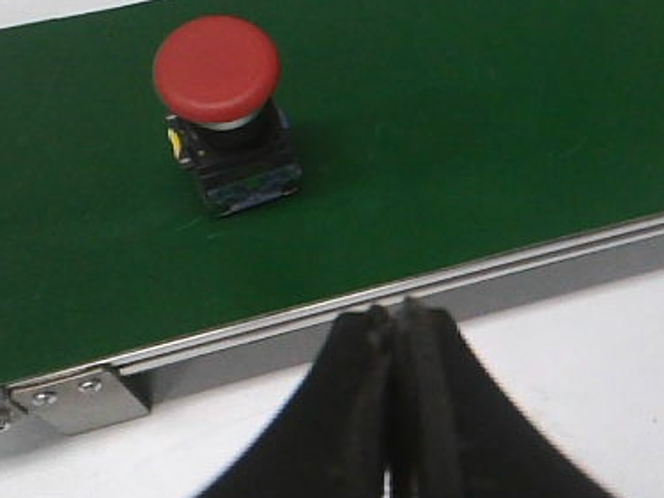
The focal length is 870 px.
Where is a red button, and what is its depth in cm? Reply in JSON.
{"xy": [218, 64], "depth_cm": 25.7}
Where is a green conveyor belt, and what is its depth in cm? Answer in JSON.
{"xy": [517, 87], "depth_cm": 34.9}
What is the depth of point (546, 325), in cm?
37.6
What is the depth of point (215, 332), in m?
0.30
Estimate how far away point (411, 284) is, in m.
0.31
